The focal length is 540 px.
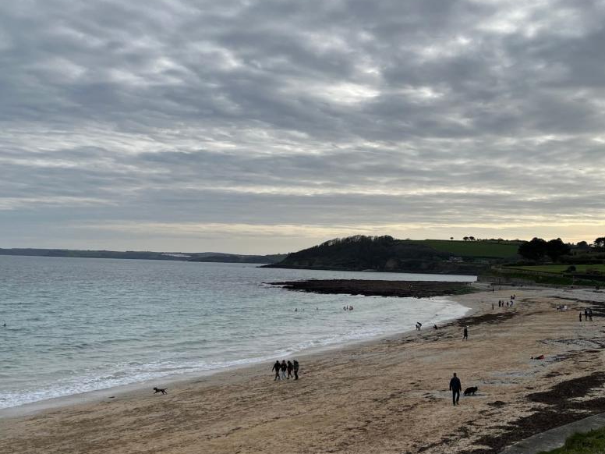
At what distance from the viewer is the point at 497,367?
2901 centimetres

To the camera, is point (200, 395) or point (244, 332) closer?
point (200, 395)

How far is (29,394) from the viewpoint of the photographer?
31.9 metres

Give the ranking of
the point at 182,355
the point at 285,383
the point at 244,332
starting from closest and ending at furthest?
the point at 285,383, the point at 182,355, the point at 244,332

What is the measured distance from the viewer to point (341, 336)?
53.1 m

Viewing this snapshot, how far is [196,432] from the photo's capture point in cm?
2135

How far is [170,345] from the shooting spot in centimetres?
4883

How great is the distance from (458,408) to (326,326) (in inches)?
1643

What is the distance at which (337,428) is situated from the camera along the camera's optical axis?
1973 centimetres

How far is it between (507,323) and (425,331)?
931 centimetres

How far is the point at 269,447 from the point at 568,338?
1190 inches

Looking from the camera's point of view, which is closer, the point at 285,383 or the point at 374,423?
the point at 374,423

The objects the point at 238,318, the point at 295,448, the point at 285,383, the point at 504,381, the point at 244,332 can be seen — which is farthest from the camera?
the point at 238,318

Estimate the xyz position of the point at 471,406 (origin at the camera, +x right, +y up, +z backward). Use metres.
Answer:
(6.57, -7.02, -20.42)

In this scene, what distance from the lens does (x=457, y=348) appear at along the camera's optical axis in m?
38.6

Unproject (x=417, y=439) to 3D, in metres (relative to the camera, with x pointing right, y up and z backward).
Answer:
(3.72, -6.86, -17.12)

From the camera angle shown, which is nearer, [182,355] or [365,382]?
[365,382]

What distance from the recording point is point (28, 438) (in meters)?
22.6

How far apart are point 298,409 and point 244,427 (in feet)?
10.3

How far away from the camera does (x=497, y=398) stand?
21.5 meters

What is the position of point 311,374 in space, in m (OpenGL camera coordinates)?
(0.62, -8.83, -32.55)

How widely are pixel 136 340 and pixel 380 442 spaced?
3823 centimetres

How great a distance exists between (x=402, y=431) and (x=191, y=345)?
33.3 meters
